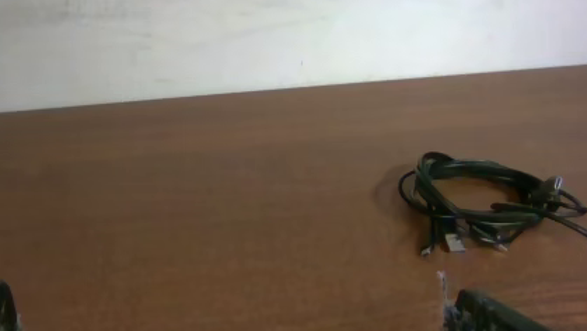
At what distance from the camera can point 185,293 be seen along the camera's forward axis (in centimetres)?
31.8

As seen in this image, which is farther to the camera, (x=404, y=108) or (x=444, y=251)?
(x=404, y=108)

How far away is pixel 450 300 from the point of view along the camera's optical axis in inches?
12.68

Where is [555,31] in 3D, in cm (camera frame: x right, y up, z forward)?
(36.7, 19.0, 67.7)

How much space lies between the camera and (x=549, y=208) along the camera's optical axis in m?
0.394

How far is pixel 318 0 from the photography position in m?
0.588

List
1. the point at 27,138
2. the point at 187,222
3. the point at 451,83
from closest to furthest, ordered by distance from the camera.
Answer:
the point at 187,222
the point at 27,138
the point at 451,83

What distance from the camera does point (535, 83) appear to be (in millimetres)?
655

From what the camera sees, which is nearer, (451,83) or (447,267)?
(447,267)

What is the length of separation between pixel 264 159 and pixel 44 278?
0.237 m

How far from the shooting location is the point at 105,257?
1.138 feet

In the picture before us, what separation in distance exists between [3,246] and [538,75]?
27.50 inches

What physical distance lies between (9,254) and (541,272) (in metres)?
0.406

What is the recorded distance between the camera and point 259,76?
0.626m

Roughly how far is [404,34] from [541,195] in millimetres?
319

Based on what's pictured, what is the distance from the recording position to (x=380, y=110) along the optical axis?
22.86 inches

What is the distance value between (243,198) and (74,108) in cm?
31.8

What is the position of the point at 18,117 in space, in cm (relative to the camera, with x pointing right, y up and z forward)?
(-36.5, 6.4, 56.3)

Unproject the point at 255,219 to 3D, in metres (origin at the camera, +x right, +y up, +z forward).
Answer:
(-0.034, -0.046, 0.392)

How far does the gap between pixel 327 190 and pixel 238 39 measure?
270mm

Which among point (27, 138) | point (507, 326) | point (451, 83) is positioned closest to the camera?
point (507, 326)

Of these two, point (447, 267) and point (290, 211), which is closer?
point (447, 267)

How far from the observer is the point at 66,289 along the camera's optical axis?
317 millimetres
